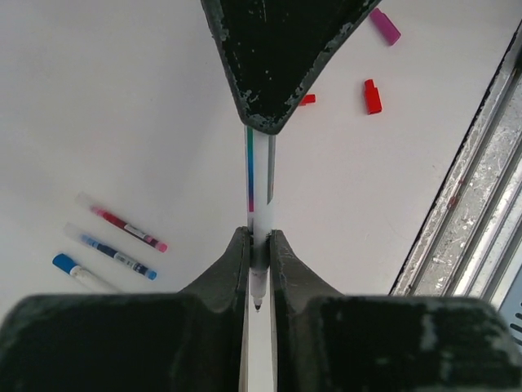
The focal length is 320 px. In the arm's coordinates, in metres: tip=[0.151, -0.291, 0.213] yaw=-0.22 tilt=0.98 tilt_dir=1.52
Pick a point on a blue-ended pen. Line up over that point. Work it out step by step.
Blue-ended pen: at (114, 254)
Going straight down, the gripper lands at: (305, 228)
Gap right in the picture ≈ -0.234 m
Gap up in the picture ≈ -0.032 m
Picture right, in the arm's axes = (cos(yaw), sin(yaw)) = (cos(-0.22), sin(-0.22)) = (0.976, -0.218)
Picture up, in the arm's axes = (-sin(yaw), cos(yaw)) = (0.218, 0.976)
Move = gap right * picture right + gap up * picture up = -0.234 * (0.976, -0.218) + (-0.032) * (0.218, 0.976) = (-0.235, 0.020) m
New position = tip + move = (0.151, -0.291) + (-0.235, 0.020) = (-0.084, -0.271) m
Distance to move = sqrt((-0.235)^2 + 0.020^2) = 0.236 m
Lined up before moving (within 0.02 m)? 0.236 >= 0.02, so no
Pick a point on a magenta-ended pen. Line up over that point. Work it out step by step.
Magenta-ended pen: at (127, 229)
Going straight down, the gripper lands at: (305, 228)
Gap right in the picture ≈ -0.216 m
Gap up in the picture ≈ -0.002 m
Picture right, in the arm's axes = (cos(yaw), sin(yaw)) = (cos(-0.22), sin(-0.22)) = (0.976, -0.218)
Picture up, in the arm's axes = (-sin(yaw), cos(yaw)) = (0.218, 0.976)
Move = gap right * picture right + gap up * picture up = -0.216 * (0.976, -0.218) + (-0.002) * (0.218, 0.976) = (-0.211, 0.045) m
New position = tip + move = (0.151, -0.291) + (-0.211, 0.045) = (-0.060, -0.246) m
Distance to move = sqrt((-0.211)^2 + 0.045^2) = 0.216 m
Lined up before moving (within 0.02 m)? 0.216 >= 0.02, so no
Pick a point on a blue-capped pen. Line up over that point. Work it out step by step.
Blue-capped pen: at (77, 270)
Going straight down, the gripper lands at: (305, 228)
Gap right in the picture ≈ -0.284 m
Gap up in the picture ≈ -0.053 m
Picture right, in the arm's axes = (cos(yaw), sin(yaw)) = (cos(-0.22), sin(-0.22)) = (0.976, -0.218)
Picture up, in the arm's axes = (-sin(yaw), cos(yaw)) = (0.218, 0.976)
Move = gap right * picture right + gap up * picture up = -0.284 * (0.976, -0.218) + (-0.053) * (0.218, 0.976) = (-0.289, 0.010) m
New position = tip + move = (0.151, -0.291) + (-0.289, 0.010) = (-0.138, -0.281) m
Distance to move = sqrt((-0.289)^2 + 0.010^2) = 0.289 m
Lined up before moving (within 0.02 m)? 0.289 >= 0.02, so no
